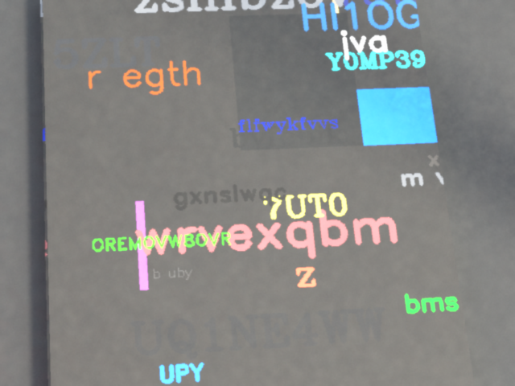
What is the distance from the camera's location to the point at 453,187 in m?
0.495

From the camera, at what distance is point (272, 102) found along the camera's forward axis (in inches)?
19.36

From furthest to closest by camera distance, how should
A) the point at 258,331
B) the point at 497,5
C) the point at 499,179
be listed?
the point at 497,5, the point at 499,179, the point at 258,331

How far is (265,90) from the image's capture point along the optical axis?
49.4 cm

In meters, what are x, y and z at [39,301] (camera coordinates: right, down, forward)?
(-0.084, 0.042, 0.461)

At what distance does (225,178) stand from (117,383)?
92mm

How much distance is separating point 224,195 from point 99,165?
0.167 feet

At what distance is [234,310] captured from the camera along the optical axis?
1.500 feet

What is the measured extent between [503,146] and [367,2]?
0.276ft

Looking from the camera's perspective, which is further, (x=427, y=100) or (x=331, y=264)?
(x=427, y=100)

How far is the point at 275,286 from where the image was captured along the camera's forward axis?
18.20 inches

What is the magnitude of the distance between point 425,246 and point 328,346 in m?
0.057

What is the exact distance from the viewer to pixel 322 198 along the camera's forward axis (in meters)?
0.478

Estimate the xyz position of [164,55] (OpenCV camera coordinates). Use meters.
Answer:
(-0.038, -0.057, 0.496)

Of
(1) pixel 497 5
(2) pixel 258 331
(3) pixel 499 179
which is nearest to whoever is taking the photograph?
(2) pixel 258 331

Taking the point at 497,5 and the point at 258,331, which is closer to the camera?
the point at 258,331

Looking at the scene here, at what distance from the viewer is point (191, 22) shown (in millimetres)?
503

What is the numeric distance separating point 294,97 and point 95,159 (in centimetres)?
8.6

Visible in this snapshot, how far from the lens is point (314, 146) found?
48.6 centimetres

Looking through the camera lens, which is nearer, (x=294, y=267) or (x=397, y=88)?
(x=294, y=267)

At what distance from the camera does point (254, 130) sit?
48.6 cm

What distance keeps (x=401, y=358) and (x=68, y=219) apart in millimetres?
138

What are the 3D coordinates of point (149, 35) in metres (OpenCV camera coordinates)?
(-0.045, -0.065, 0.498)
